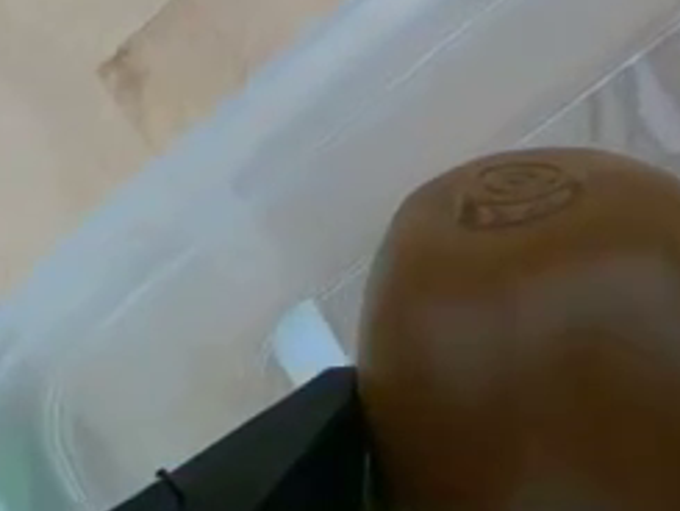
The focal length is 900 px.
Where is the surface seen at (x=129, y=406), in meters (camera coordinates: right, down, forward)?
(-0.041, 0.030, 0.187)

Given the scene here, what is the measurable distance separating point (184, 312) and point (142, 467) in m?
0.033

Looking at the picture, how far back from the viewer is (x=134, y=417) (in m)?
0.186

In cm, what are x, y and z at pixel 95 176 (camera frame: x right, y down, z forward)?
(-4.7, -1.6, 18.6)

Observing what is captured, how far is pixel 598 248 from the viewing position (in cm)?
8.1

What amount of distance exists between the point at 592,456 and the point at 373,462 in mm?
27

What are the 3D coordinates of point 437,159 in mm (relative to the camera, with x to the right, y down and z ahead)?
(18, -17, 163)

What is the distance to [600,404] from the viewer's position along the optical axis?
3.06 inches

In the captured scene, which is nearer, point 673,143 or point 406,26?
point 406,26

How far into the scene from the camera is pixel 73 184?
18.8cm

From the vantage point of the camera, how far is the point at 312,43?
0.117 m

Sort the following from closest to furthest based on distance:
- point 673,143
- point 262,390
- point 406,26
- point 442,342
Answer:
1. point 442,342
2. point 406,26
3. point 673,143
4. point 262,390

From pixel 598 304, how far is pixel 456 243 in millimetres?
16

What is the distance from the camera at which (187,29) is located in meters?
0.178

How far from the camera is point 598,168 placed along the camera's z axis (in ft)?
0.294

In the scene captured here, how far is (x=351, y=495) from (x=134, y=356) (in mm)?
100

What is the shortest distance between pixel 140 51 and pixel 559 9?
81 mm

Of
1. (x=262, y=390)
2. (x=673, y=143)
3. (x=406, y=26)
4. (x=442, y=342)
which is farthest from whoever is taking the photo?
(x=262, y=390)

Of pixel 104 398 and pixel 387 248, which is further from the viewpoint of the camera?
pixel 104 398

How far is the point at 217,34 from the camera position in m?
0.176

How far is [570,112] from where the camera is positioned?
154mm

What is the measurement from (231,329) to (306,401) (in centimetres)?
8.5

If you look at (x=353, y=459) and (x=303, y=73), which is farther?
(x=303, y=73)
